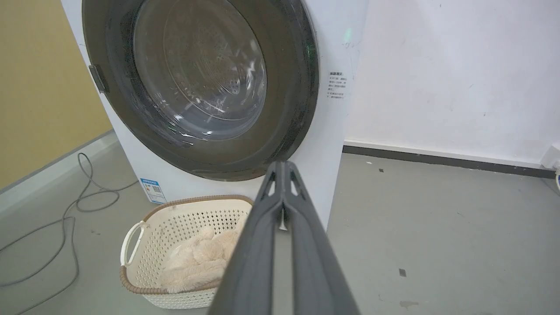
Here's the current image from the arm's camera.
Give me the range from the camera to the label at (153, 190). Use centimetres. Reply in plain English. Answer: From where the picture was taken, the label at (153, 190) is about 71.9 centimetres away.
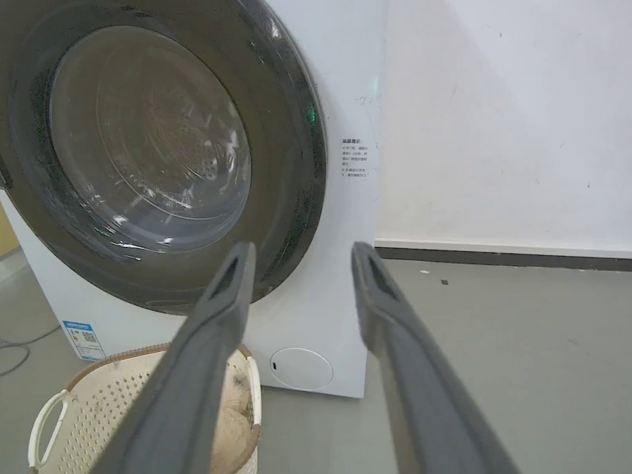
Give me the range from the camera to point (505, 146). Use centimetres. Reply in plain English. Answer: From where the picture was taken, point (505, 146) is about 88.5 centimetres away.
